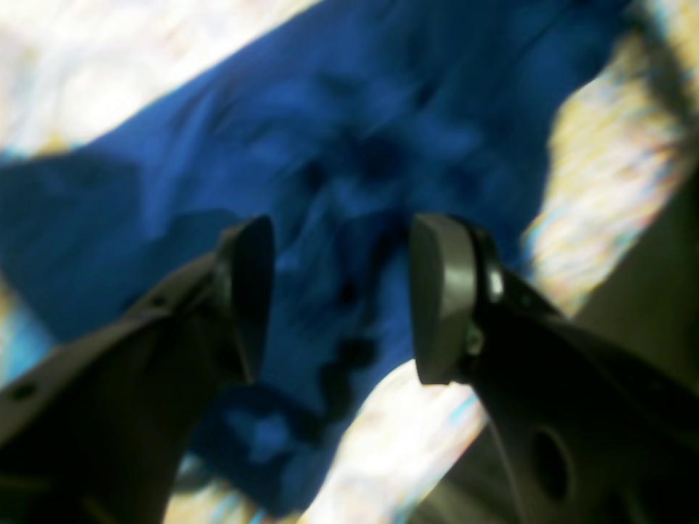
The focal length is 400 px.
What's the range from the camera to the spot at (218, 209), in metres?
0.176

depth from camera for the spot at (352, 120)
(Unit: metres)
0.204

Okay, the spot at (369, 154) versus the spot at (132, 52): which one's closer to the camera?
spot at (132, 52)

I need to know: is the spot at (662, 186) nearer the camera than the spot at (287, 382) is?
no

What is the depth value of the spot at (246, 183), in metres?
0.180

